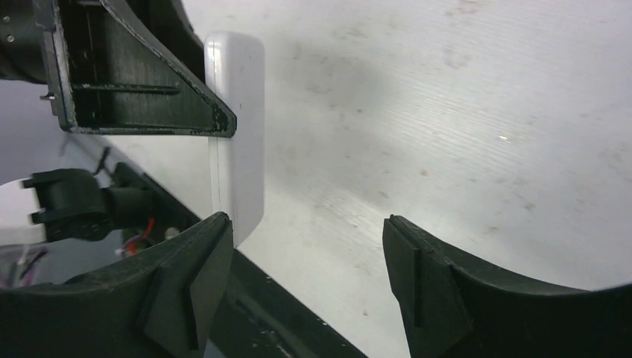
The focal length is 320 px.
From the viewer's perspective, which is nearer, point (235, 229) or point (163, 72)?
point (163, 72)

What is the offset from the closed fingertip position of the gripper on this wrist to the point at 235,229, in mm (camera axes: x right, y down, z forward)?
(-47, 14, 58)

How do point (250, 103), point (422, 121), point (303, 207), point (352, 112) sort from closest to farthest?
1. point (250, 103)
2. point (422, 121)
3. point (352, 112)
4. point (303, 207)

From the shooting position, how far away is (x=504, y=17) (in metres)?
0.28

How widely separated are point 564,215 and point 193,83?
0.29m

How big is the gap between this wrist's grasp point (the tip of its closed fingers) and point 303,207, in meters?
0.23

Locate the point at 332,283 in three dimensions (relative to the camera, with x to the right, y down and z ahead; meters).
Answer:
(0.021, 0.115, 0.355)

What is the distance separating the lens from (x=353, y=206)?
347 millimetres

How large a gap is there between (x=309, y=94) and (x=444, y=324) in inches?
12.82

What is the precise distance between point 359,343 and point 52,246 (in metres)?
0.68

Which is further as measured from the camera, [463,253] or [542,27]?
[542,27]

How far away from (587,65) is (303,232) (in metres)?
0.30

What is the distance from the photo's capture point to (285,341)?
0.38 m

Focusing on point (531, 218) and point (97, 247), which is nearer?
point (531, 218)

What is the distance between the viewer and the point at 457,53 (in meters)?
0.30

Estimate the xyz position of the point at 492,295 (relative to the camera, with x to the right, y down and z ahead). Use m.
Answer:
(0.035, 0.023, 0.063)

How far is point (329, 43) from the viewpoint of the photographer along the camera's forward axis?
36.7cm

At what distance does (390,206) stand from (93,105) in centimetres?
25.9

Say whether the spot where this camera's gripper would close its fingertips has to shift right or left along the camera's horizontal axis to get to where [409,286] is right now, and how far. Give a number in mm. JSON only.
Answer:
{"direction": "right", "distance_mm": 37}

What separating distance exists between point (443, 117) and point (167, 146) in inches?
15.67

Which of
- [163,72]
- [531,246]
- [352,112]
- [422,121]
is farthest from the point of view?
[352,112]

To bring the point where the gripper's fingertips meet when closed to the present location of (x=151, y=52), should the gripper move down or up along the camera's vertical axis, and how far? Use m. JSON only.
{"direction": "up", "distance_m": 0.083}

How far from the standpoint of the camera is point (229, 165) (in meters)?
0.19

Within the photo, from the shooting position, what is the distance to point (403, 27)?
0.33m

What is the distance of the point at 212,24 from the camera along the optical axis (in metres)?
0.46

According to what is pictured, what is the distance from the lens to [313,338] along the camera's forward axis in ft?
1.19

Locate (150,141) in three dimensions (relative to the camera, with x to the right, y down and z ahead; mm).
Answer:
(-262, -60, 519)
